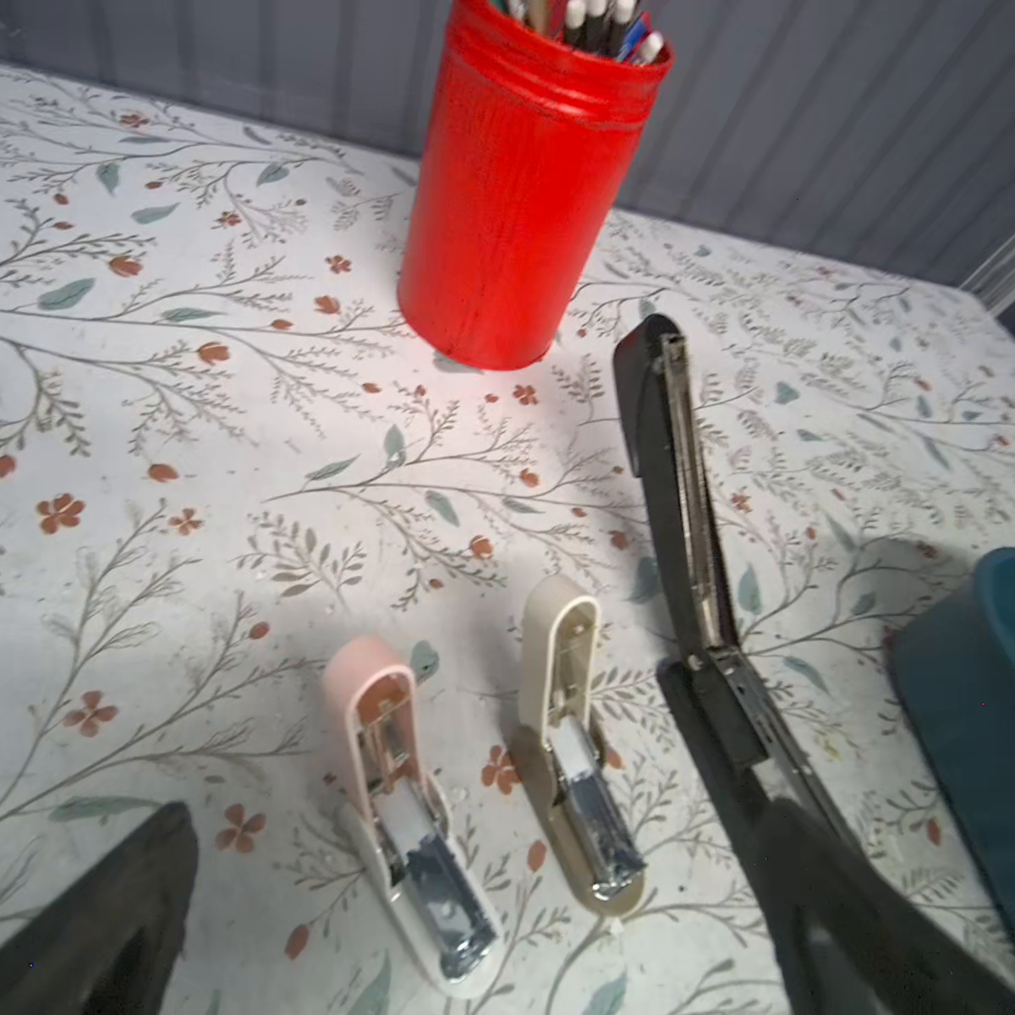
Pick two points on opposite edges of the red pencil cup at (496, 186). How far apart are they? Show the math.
Physical size ≈ 9.7 cm
Edges: (421, 167), (606, 215)
Apparent size = √((606 - 421)² + (215 - 167)²) = 191 px
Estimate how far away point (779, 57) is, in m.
0.479
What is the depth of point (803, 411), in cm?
42.0
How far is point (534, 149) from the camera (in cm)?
25.2
